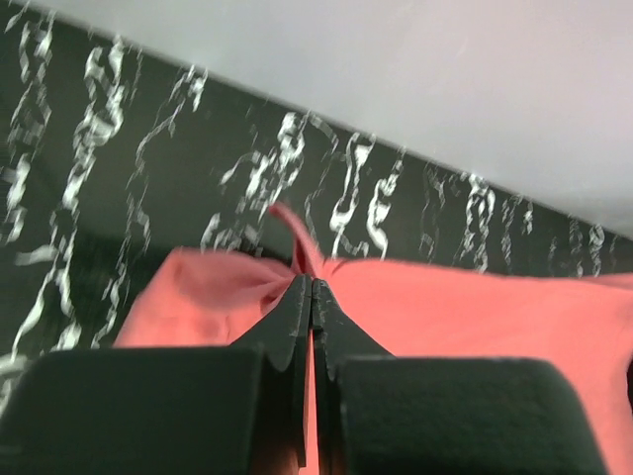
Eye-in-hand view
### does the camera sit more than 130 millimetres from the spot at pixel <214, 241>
yes

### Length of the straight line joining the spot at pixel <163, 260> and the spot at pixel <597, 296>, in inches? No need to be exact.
approximately 19 inches

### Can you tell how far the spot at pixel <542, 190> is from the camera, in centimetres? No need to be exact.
approximately 46 centimetres

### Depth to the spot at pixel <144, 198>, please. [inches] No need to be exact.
approximately 12 inches

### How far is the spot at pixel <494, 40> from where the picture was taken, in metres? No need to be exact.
approximately 0.26 metres

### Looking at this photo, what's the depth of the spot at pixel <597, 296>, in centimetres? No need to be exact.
approximately 45 centimetres

